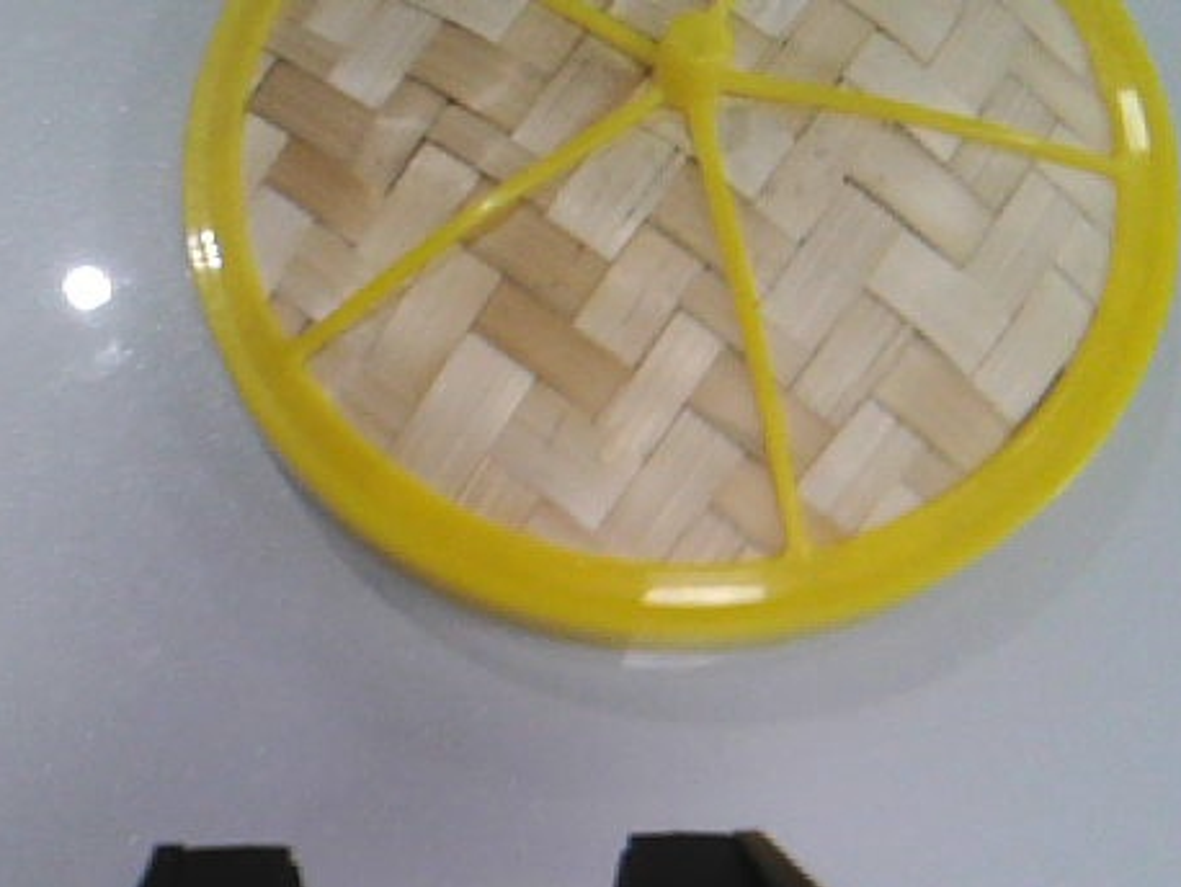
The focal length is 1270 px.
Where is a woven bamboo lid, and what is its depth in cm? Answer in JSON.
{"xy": [671, 321], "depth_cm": 25.7}
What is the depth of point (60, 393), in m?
0.291
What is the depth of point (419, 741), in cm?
26.9
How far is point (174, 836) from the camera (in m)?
0.265
